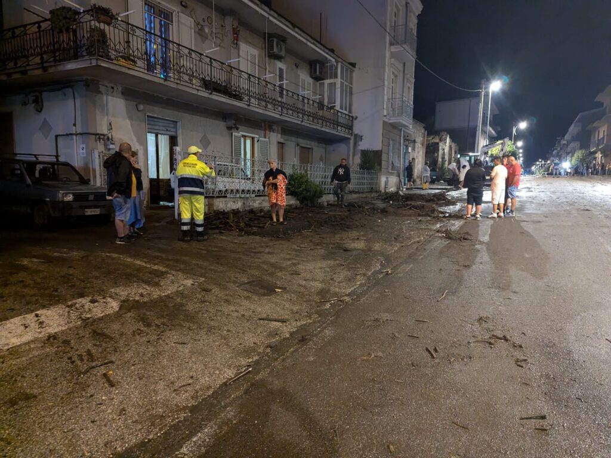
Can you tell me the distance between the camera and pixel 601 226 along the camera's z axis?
9359mm

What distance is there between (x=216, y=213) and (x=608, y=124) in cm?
6415

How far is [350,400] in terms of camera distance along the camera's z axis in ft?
8.54

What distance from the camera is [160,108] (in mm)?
12531

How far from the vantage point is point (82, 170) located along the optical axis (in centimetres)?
1079

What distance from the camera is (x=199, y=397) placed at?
265 centimetres

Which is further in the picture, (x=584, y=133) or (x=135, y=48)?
(x=584, y=133)

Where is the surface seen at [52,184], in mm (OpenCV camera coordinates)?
(-6024, -1057, 8602)

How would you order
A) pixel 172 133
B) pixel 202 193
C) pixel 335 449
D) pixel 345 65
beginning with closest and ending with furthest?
1. pixel 335 449
2. pixel 202 193
3. pixel 172 133
4. pixel 345 65

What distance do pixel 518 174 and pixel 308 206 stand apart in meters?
7.07

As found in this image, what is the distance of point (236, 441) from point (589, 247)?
7.93m

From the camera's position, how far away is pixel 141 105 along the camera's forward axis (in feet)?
38.6

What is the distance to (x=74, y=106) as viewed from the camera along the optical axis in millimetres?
10656

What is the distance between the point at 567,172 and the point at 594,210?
202 feet

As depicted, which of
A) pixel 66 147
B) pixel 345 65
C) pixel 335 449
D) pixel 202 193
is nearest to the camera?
pixel 335 449

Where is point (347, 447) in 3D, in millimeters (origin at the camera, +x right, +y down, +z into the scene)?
(249, 1296, 2143)

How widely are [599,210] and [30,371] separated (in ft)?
51.6

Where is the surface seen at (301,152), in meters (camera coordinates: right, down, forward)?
(-0.26, -4.52, 21.31)

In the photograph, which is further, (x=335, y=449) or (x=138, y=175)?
(x=138, y=175)

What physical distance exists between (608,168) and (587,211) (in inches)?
1885

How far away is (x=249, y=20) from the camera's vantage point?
15789mm

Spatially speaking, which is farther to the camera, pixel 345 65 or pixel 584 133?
pixel 584 133

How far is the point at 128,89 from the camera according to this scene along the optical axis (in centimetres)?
1141
